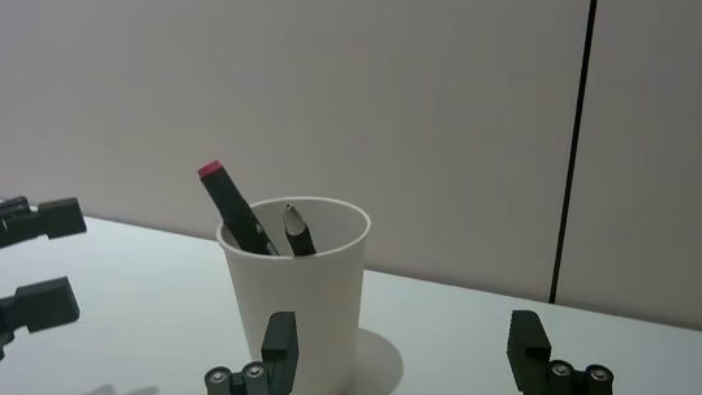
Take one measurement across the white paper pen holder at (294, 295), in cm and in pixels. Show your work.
Actual size ≈ 7.2 cm
Opposite edges: (236, 296), (359, 310)
Size in pixels = √((359 − 236)² + (310 − 296)²) = 124 px
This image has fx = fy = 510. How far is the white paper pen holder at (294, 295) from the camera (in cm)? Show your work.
Depth = focal length × actual size ÷ size in pixels = 510 × 7.2 ÷ 124 = 29.6 cm
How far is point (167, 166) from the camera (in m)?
0.55
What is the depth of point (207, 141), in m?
0.51
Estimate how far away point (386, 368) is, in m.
0.35
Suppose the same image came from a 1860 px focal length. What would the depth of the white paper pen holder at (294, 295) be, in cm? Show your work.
Depth = focal length × actual size ÷ size in pixels = 1860 × 7.2 ÷ 124 = 108.0 cm
